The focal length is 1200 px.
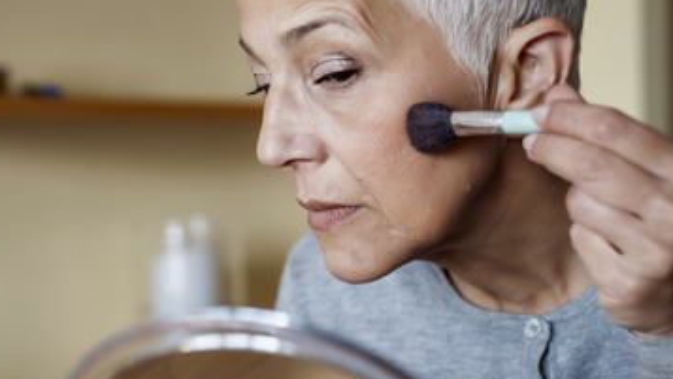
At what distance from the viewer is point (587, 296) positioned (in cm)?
99

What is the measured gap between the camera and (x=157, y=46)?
2472mm

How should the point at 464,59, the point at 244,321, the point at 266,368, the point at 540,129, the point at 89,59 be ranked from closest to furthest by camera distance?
the point at 244,321
the point at 266,368
the point at 540,129
the point at 464,59
the point at 89,59

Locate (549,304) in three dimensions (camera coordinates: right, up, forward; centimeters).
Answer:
(18, -10, 102)

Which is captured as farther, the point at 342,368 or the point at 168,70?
the point at 168,70

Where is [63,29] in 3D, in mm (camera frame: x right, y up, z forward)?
(-514, 302, 2314)

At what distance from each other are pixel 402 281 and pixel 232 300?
1371mm

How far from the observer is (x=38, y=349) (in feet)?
7.55

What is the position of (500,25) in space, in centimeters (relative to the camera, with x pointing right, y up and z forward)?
(12, 12, 90)

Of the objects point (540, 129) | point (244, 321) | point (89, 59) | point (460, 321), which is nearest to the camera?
point (244, 321)

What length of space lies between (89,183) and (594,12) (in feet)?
3.98

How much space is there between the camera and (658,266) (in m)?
0.61

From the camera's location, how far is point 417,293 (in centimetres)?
108

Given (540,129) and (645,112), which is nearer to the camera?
(540,129)

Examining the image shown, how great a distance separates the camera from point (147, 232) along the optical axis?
2458mm

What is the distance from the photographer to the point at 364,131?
83cm

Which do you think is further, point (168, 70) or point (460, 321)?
point (168, 70)

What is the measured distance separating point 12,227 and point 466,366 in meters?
1.42

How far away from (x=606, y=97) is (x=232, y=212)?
90 cm

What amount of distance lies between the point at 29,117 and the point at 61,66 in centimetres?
18

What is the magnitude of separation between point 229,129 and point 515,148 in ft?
5.59

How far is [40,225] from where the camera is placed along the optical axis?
7.53 ft

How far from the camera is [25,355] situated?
2280 mm
